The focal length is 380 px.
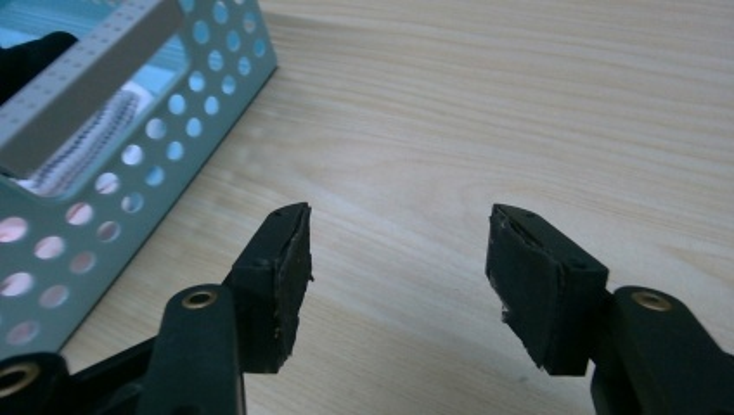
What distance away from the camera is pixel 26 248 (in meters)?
0.128

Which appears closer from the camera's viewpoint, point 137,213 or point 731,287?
point 731,287

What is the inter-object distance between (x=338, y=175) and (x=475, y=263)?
7.6 cm

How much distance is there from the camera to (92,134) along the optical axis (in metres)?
0.182

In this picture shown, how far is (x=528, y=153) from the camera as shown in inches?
6.96

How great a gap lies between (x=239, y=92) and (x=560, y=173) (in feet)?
0.542

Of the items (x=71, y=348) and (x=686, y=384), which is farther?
(x=71, y=348)

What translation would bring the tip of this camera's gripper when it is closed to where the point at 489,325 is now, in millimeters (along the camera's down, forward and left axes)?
(38, 28, -37)

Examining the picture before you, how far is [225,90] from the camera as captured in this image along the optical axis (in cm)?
19.6

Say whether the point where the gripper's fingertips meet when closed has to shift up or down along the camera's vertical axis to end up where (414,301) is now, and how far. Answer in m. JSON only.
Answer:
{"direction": "down", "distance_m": 0.031}

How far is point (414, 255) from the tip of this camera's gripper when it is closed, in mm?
49

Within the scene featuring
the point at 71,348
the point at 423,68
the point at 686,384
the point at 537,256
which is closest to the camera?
the point at 686,384

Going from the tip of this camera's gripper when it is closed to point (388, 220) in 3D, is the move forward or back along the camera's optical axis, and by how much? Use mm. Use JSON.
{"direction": "forward", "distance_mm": 55}

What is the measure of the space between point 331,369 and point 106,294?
0.108m

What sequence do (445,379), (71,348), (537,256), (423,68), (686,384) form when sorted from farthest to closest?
(423,68), (71,348), (445,379), (537,256), (686,384)

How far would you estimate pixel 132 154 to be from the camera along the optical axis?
156 millimetres

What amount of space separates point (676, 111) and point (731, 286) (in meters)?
0.086

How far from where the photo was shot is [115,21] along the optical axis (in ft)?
0.406

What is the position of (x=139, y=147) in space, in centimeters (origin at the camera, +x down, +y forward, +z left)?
(-2.5, 15.7, 9.5)

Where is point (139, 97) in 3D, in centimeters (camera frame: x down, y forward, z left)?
(-6.0, 20.4, 12.4)

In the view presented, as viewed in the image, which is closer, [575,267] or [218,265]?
[575,267]

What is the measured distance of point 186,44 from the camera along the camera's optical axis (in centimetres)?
15.9

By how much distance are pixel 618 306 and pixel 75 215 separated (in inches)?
6.79

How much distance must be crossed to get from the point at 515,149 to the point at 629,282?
2.88 inches

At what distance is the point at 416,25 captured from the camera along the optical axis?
23.3 centimetres

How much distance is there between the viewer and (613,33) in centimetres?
20.9

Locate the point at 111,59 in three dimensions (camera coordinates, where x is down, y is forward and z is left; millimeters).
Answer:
(-48, 121, 83)
